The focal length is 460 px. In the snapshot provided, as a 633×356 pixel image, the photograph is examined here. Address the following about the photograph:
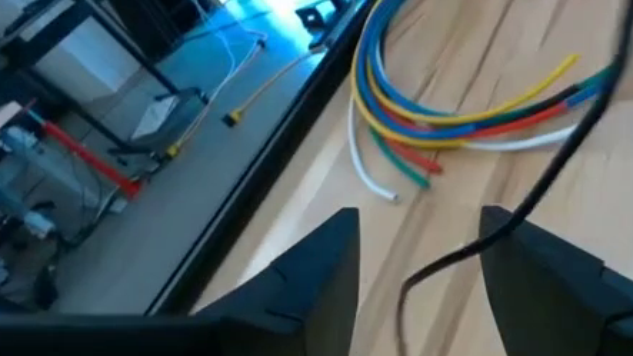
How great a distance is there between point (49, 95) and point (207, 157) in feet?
4.303

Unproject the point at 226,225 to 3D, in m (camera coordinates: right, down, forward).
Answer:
(-0.066, 0.035, 0.359)

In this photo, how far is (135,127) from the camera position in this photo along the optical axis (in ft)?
11.509

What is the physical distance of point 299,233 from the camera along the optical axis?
322 mm

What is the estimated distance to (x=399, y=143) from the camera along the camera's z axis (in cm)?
31.4

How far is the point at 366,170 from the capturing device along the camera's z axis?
0.322 metres

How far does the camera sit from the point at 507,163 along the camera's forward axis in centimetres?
24.8

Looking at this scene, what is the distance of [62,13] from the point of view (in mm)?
2952

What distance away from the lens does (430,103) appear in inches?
12.92

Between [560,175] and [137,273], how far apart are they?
2.325 m

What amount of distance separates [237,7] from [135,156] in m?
1.996

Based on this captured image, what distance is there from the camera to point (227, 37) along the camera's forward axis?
13.740 ft

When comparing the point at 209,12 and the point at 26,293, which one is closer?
the point at 26,293

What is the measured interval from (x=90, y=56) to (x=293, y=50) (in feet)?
7.040

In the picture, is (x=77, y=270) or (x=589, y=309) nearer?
(x=589, y=309)

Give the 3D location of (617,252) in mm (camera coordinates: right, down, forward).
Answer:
(126, 31, 181)

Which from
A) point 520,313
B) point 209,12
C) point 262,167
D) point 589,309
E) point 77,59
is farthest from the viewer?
point 209,12

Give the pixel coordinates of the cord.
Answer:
(596, 109)
